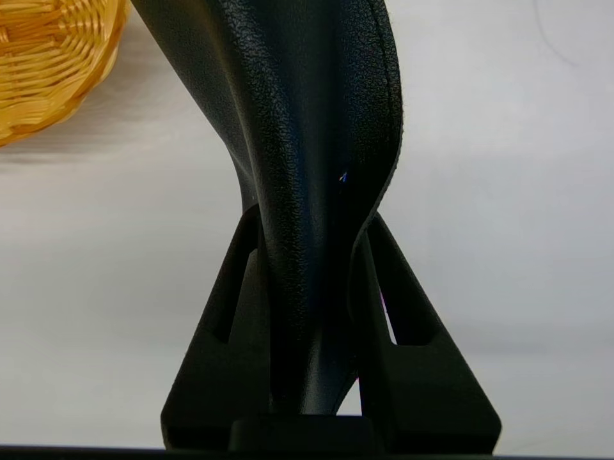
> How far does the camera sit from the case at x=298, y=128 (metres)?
0.091 metres.
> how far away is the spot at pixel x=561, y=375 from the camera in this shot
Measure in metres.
0.280 metres.
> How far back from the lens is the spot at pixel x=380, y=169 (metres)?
0.101 metres.
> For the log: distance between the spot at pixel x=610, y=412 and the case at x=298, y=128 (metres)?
0.311 metres.
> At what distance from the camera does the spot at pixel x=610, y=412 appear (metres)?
0.286 metres.
